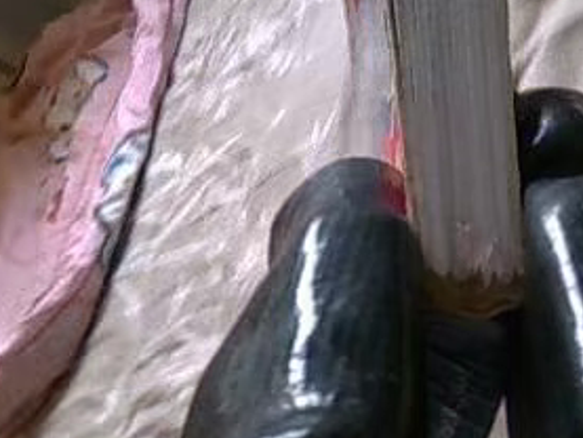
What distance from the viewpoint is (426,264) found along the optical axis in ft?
0.239

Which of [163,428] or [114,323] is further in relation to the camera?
[114,323]

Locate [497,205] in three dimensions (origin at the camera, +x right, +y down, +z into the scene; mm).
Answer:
(18, -1, 72)

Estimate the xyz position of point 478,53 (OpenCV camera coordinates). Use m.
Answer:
(0.017, -0.015, 0.074)

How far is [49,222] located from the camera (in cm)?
112.0

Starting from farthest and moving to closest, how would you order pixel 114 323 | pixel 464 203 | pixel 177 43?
pixel 177 43 → pixel 114 323 → pixel 464 203

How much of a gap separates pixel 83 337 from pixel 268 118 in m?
0.295

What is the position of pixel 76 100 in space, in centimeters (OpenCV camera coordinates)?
(-30.4, -16.8, 129.2)

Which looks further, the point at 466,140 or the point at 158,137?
the point at 158,137

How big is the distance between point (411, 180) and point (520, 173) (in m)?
0.011

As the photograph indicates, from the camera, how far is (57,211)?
43.83 inches

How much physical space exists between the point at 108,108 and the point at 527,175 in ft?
3.644

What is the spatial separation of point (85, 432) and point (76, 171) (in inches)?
16.55

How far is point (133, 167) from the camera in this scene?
3.238 feet

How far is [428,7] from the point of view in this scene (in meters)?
0.074

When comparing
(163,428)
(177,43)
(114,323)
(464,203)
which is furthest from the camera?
(177,43)

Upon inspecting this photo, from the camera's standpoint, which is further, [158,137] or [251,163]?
[158,137]

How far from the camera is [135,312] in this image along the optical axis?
0.841 m

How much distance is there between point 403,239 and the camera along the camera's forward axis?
0.070 m

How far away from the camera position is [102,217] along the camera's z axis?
3.101ft

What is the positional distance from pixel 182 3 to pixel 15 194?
37.4cm

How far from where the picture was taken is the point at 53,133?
1319 mm
